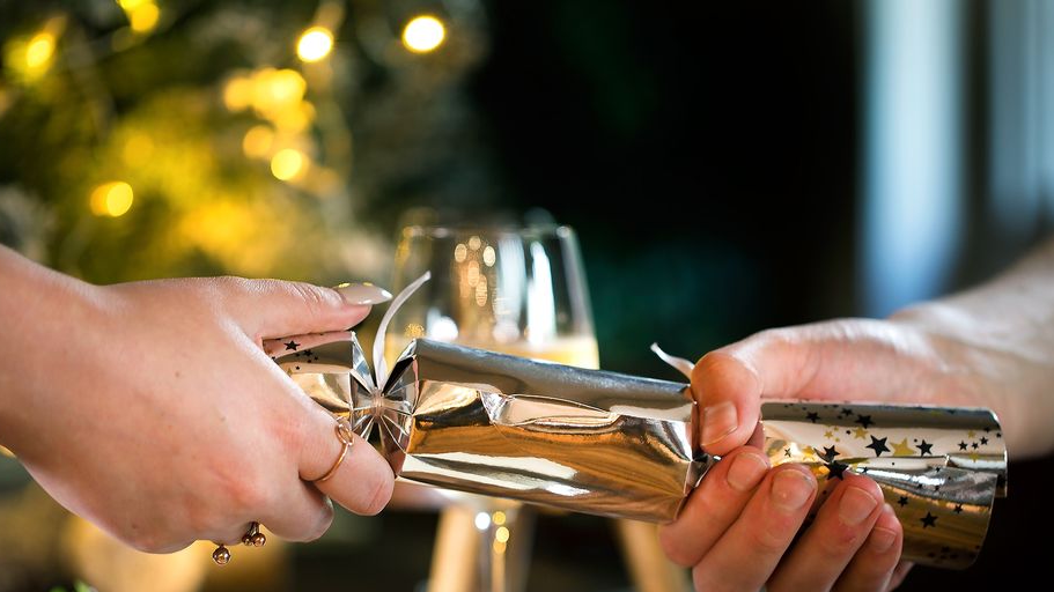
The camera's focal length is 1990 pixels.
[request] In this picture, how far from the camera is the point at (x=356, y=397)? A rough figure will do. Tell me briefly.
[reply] The depth is 0.66 m.
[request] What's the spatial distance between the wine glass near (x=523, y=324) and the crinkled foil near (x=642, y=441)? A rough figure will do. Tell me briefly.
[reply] Just about 0.14 m.
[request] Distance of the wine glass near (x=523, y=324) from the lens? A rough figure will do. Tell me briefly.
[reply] 0.80 m from the camera.
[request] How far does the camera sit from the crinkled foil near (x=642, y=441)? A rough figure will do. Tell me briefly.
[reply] Roughly 0.67 m.
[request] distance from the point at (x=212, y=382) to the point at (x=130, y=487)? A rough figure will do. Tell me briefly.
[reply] It's about 0.04 m.
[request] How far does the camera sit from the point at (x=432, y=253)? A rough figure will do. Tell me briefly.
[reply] Around 0.78 m.
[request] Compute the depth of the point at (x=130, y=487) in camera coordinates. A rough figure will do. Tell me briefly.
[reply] It's about 0.64 m away.
